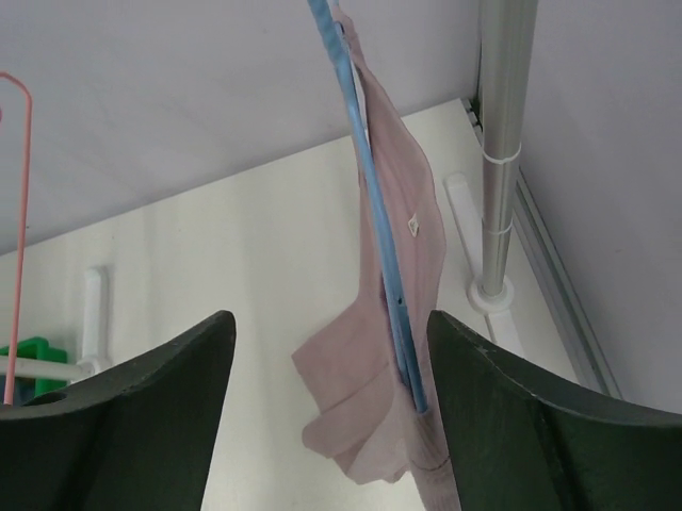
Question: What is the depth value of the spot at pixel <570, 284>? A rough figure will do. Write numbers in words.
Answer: Five hundred sixty-nine millimetres

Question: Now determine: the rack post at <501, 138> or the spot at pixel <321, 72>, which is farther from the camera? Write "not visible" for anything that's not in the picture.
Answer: The spot at pixel <321, 72>

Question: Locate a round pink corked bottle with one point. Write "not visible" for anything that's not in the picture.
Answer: not visible

